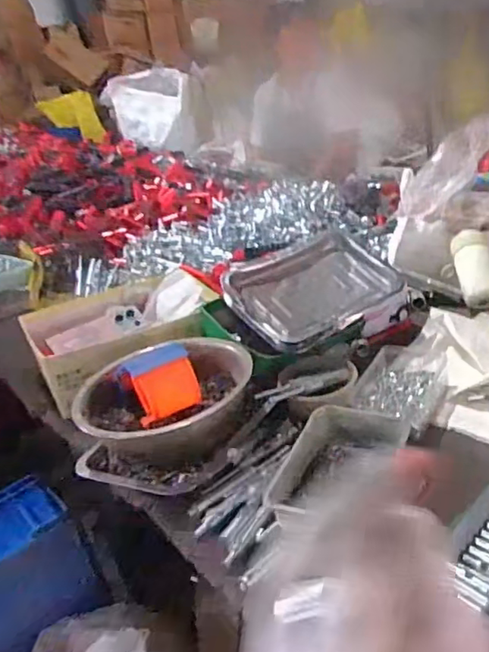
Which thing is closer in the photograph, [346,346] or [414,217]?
[346,346]

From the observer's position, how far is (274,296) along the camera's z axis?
93.3cm

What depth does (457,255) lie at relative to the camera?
39.13 inches

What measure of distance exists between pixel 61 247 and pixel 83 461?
947mm

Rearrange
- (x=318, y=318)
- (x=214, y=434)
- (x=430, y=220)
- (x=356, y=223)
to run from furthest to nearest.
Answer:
1. (x=356, y=223)
2. (x=430, y=220)
3. (x=318, y=318)
4. (x=214, y=434)

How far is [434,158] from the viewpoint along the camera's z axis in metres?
1.092

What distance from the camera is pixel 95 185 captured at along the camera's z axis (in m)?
1.900

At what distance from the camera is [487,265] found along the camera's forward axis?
96.3cm

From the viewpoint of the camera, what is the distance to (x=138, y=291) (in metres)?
1.131

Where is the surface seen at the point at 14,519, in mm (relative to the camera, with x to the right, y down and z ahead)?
(-401, 354, 1135)

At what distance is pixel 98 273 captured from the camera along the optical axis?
1442 millimetres

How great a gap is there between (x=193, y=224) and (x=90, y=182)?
65.0 centimetres

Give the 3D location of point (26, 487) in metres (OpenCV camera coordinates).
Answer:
(-0.390, 0.303, 1.165)

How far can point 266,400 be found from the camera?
0.809m

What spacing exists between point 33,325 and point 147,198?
28.60 inches

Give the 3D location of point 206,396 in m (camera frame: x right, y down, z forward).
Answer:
(-0.044, 0.099, 0.816)

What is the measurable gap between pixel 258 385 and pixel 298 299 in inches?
7.42

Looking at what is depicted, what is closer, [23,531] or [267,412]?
[267,412]

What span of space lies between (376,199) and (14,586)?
3.675ft

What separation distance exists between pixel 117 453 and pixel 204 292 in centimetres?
31.6

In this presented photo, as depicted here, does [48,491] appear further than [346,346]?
Yes

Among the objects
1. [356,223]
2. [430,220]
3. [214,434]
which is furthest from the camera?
[356,223]

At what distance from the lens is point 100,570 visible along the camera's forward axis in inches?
50.85
